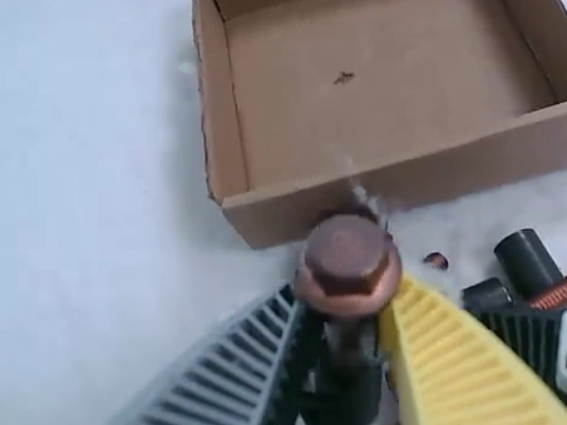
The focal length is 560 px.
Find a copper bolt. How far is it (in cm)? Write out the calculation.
Position in the image: (349, 272)
Edges: (302, 251), (398, 283)
Apparent size = √((398 − 302)² + (283 − 251)²) = 101 px
True size ≈ 2.0 cm
Distance from the camera = focal length × true size / apparent size = 560 × 2.0 / 101 = 11.1 cm
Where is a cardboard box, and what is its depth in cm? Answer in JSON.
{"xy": [393, 50], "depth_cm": 29.8}
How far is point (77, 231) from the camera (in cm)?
25.7
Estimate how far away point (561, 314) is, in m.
0.135
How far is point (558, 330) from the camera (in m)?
0.133
